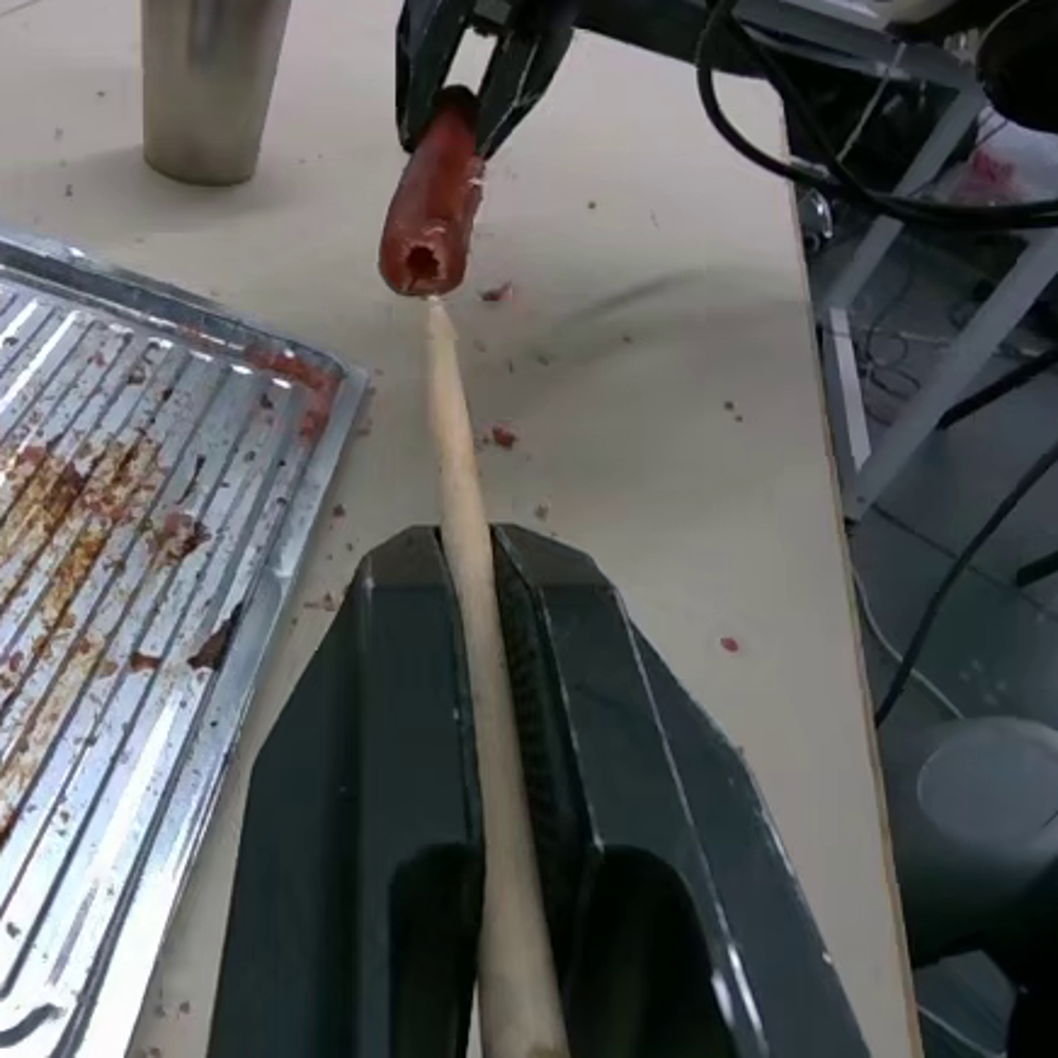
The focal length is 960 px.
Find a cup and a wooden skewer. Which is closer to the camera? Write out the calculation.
Cup: at (207, 47), depth ≈ 36.8 cm
Wooden skewer: at (457, 459), depth ≈ 11.9 cm
Compare the depths: 11.9 < 36.8
Answer: wooden skewer
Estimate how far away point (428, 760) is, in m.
0.064
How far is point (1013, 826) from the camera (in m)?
0.381
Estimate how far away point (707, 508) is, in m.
0.316
